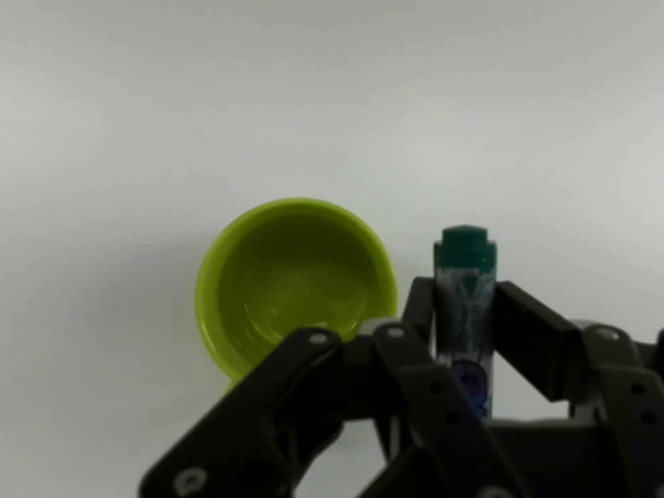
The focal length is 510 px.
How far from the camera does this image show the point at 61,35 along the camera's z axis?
0.314 meters

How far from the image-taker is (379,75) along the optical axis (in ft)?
1.044

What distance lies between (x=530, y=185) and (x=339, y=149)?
124 millimetres

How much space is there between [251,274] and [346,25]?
0.167 meters

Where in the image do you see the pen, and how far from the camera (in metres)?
[467, 258], 0.149 metres

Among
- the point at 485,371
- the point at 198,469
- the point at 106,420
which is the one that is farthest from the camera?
the point at 106,420

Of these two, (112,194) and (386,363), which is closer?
(386,363)

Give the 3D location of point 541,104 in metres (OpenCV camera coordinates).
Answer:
(0.136, -0.094, 0.320)

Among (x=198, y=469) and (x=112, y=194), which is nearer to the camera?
(x=198, y=469)

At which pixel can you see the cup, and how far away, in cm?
(294,269), 30.4 cm

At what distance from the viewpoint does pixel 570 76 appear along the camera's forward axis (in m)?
0.322

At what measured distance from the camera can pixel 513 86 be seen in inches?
12.61

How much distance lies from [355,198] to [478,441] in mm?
244

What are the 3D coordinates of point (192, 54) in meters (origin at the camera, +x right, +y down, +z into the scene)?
(-0.083, -0.117, 0.316)

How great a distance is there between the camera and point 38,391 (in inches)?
12.03

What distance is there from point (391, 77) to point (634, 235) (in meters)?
0.189

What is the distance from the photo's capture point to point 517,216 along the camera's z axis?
0.317m

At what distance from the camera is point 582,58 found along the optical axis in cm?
32.2

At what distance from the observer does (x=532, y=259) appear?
12.46 inches
